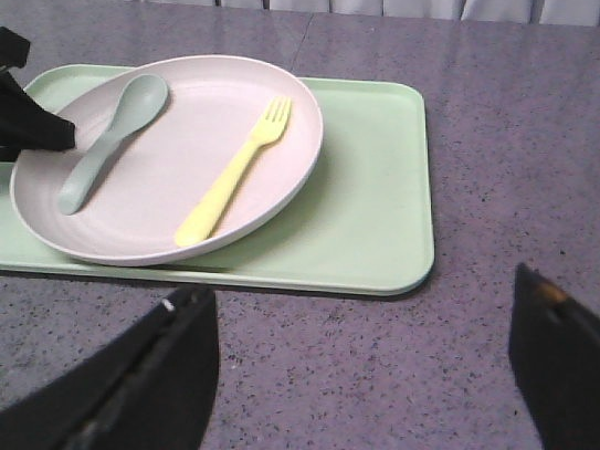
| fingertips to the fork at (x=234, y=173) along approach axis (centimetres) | 30.2 |
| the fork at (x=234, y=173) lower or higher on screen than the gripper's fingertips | higher |
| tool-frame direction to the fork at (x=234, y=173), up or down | down |
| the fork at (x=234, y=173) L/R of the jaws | left |
